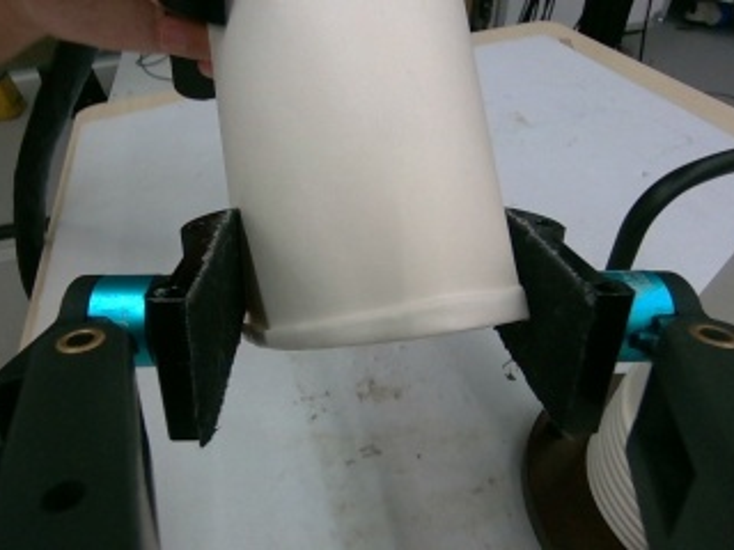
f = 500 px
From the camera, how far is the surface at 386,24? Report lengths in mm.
The surface at 386,24 sits about 84 mm away.
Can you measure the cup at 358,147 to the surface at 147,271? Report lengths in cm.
~26.4 cm
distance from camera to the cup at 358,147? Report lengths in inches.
3.3 in, roughly.
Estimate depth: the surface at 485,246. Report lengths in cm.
Depth: 8.8 cm.
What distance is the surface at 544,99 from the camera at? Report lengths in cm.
It's 45.7 cm away.
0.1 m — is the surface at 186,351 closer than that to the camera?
yes
